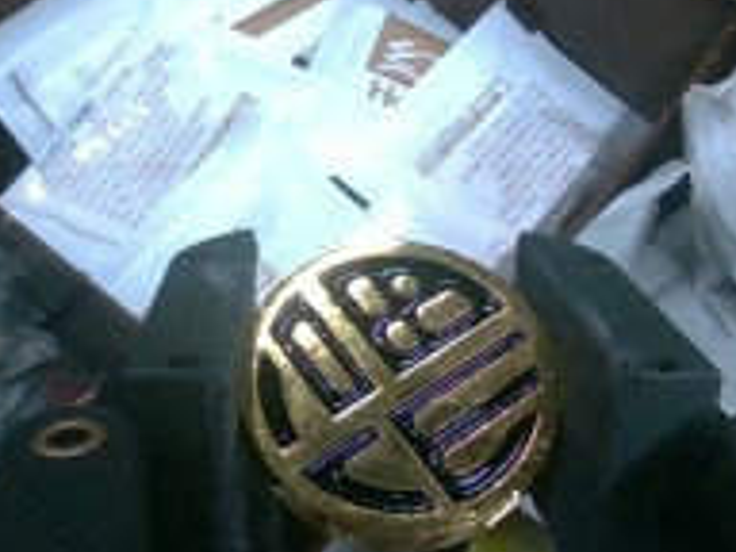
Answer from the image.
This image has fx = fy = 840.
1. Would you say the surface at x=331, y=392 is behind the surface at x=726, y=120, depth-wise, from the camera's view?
no
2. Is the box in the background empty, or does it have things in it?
It has things in it
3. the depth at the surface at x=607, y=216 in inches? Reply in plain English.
By my estimate, the surface at x=607, y=216 is 5.9 inches from the camera.
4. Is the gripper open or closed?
The gripper's jaws are apart, with a round object between them.
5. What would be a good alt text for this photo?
A round gold and black object sits between two dark gripper jaws, with white printed packets in a box behind it.
